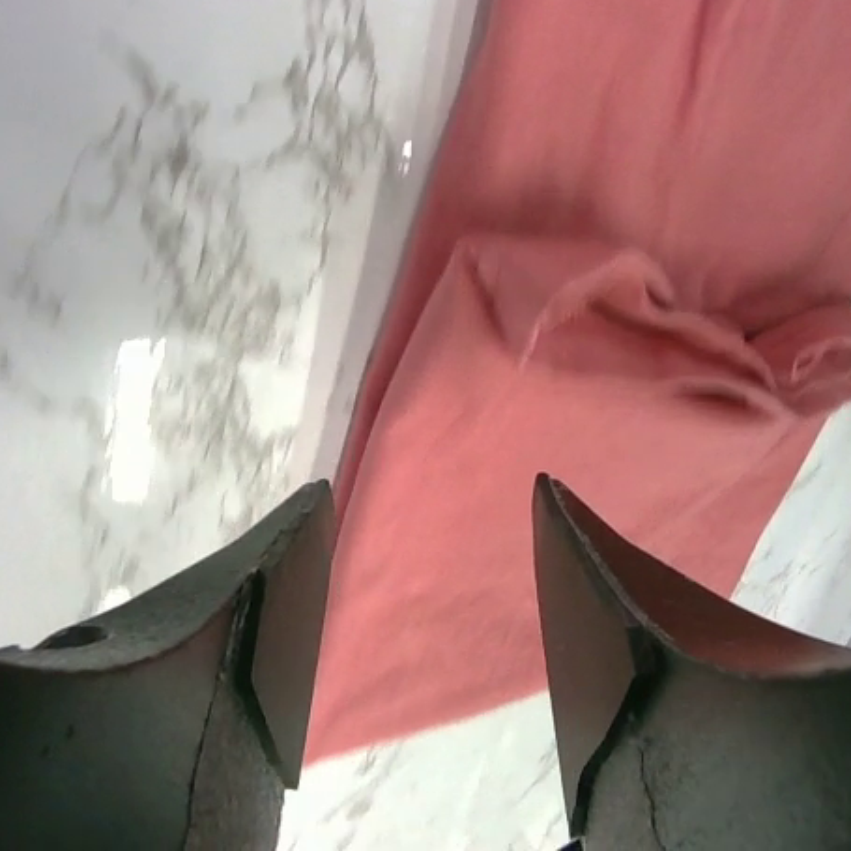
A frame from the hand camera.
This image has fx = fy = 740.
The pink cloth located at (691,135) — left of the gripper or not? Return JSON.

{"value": false}

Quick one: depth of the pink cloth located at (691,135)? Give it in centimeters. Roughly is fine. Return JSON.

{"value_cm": 22}

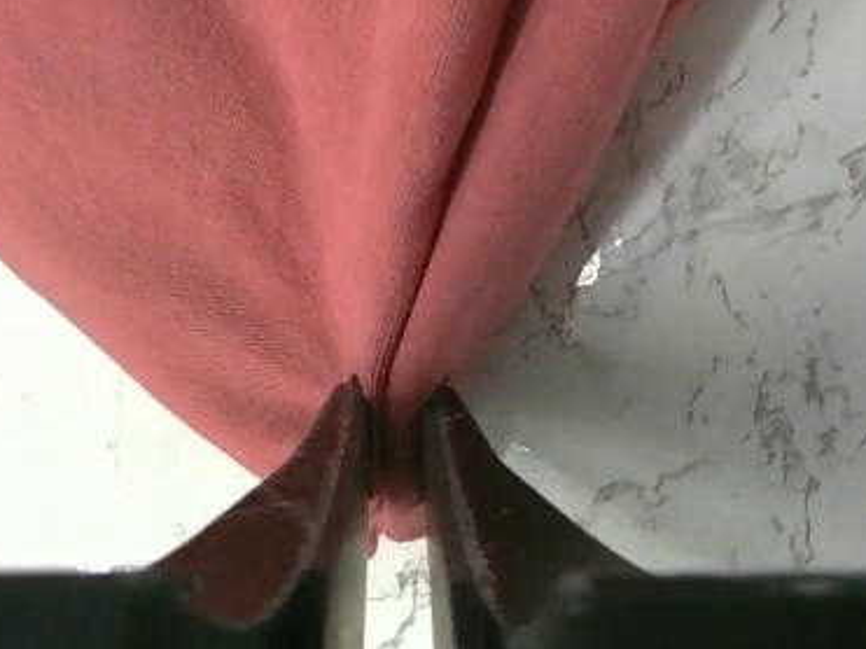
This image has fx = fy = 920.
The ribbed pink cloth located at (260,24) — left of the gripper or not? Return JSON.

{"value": true}

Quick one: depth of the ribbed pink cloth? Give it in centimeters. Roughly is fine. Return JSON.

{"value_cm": 15}

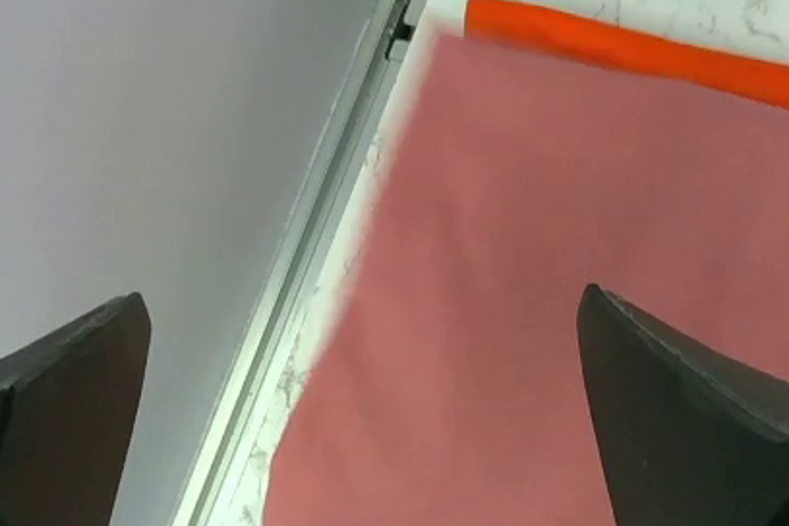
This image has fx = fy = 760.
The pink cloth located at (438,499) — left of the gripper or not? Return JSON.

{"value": false}

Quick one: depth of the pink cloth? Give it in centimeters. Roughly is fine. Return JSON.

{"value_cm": 24}

